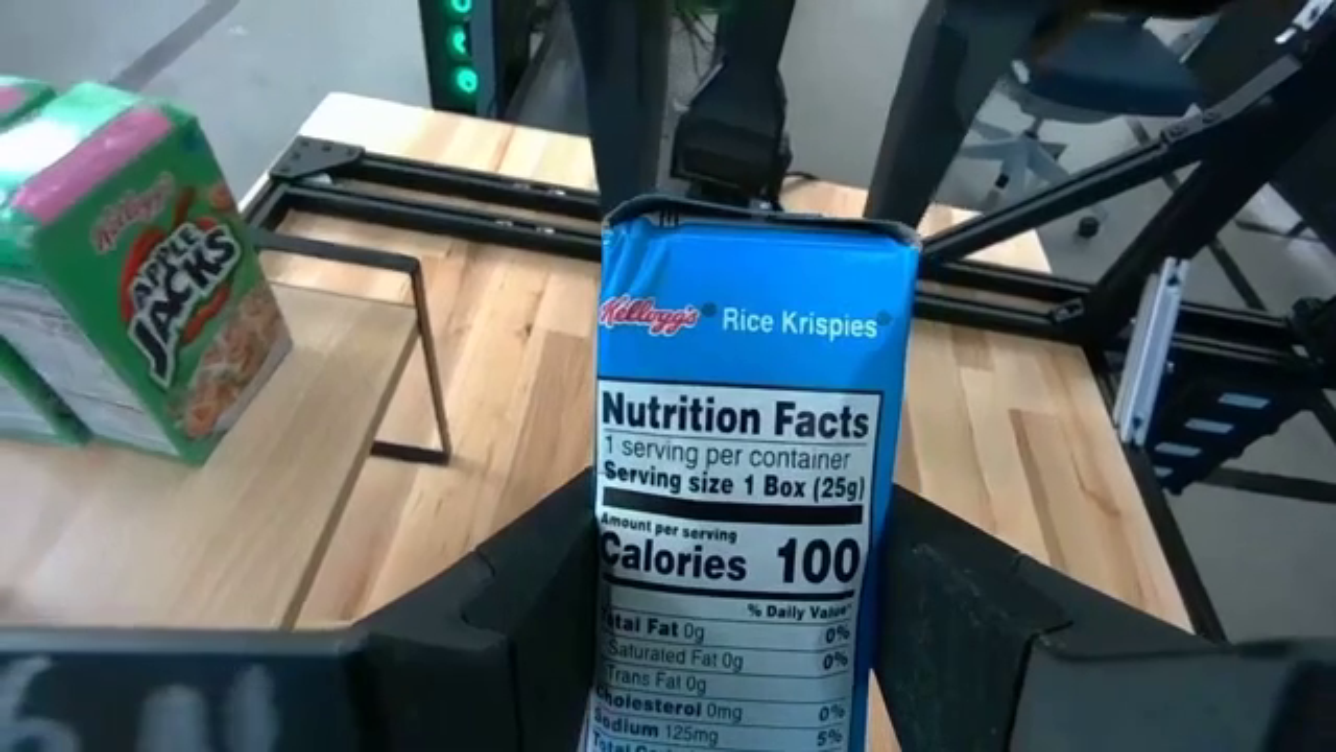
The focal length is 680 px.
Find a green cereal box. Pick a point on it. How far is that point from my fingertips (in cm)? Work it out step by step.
Where the fingertips would meet: pixel (734, 500), depth ~ 11.0 cm
Green cereal box: pixel (140, 316), depth ~ 22.6 cm
Forward = object depth - fingertip depth = 22.6 - 11.0 = 11.6 cm
Right of the fingertips ~ -18.9 cm
Down from the fingertips ~ -4.1 cm
Total distance = sqrt(forward**2 + right**2 + down**2) = sqrt(11.6**2 + (-18.9)**2 + (-4.1)**2) = 22.6 cm
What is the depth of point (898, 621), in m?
0.084
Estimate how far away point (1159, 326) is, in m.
0.555
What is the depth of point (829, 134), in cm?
239.6
